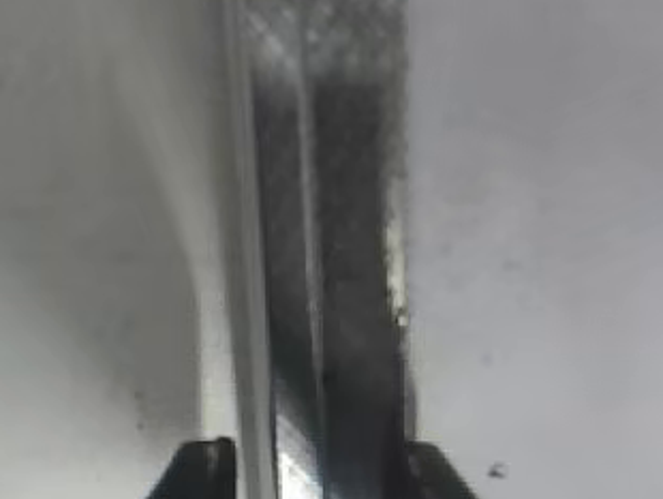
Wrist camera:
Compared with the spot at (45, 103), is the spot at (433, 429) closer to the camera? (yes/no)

no

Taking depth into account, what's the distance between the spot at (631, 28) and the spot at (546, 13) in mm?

A string stretched from the spot at (631, 28) to the spot at (546, 13) would measure 9 millimeters.

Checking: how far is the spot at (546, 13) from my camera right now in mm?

The spot at (546, 13) appears at a camera distance of 102 millimeters.

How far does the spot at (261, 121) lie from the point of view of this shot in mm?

In this image, the depth of the spot at (261, 121) is roughly 104 millimeters.

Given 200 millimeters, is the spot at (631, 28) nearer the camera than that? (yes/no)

yes

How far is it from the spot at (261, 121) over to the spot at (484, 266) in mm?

The spot at (484, 266) lies at a distance from the spot at (261, 121) of about 30 millimeters.

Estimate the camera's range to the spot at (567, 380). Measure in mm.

The estimated depth of the spot at (567, 380) from the camera is 123 millimeters.

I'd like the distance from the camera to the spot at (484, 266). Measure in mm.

The distance between the camera and the spot at (484, 266) comes out to 115 millimeters.

